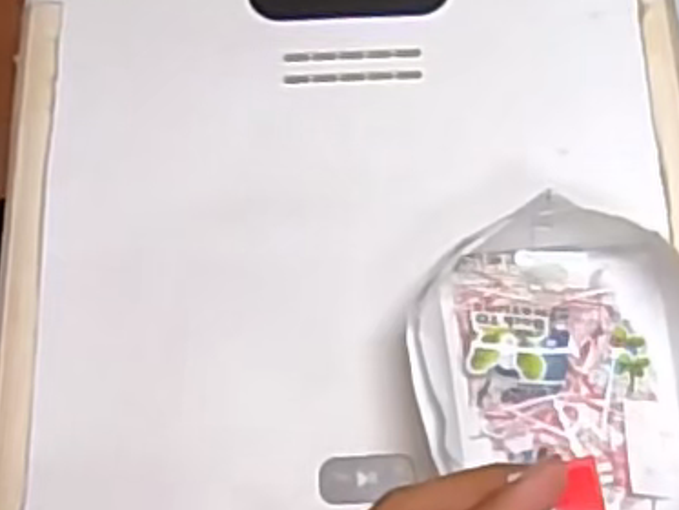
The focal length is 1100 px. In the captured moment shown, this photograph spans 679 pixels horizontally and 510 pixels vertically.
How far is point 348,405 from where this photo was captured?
0.58 meters

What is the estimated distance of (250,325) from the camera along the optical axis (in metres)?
0.61

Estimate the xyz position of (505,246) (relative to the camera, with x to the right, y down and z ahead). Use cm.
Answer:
(8.9, -0.4, 58.4)

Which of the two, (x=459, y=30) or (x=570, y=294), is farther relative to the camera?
(x=459, y=30)

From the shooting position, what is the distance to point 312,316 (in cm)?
60.9

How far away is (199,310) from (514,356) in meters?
0.18

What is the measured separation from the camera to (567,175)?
61.8 cm

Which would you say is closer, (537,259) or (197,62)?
(537,259)

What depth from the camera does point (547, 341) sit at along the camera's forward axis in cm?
56.8

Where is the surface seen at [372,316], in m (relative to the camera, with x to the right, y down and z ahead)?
(0.018, 0.034, 0.603)

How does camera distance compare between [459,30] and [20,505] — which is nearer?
[20,505]

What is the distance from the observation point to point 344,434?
57.7cm

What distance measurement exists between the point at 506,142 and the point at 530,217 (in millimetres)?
80

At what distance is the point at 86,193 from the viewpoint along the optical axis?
63.9 cm

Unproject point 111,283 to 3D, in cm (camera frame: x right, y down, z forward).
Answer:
(-12.6, 1.6, 61.8)

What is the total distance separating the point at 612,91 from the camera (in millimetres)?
640

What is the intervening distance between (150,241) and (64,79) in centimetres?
11.9

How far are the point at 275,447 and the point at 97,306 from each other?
12.7 cm

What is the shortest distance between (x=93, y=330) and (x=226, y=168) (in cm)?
12.1

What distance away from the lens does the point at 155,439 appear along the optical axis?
58.8 centimetres

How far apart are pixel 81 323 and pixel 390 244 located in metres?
0.17
